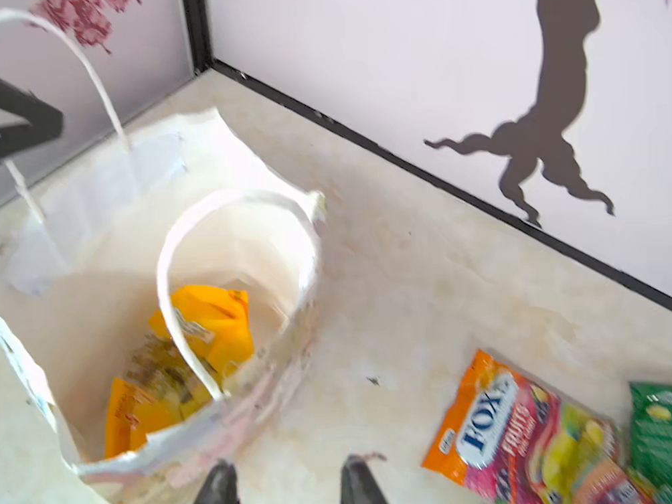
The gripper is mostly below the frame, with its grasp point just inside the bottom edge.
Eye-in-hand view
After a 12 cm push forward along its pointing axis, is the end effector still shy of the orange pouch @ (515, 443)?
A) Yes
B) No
A

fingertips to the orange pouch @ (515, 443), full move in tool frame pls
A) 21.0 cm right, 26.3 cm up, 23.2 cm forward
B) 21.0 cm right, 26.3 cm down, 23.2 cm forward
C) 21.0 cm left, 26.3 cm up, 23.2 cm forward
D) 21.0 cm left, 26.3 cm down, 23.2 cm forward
B

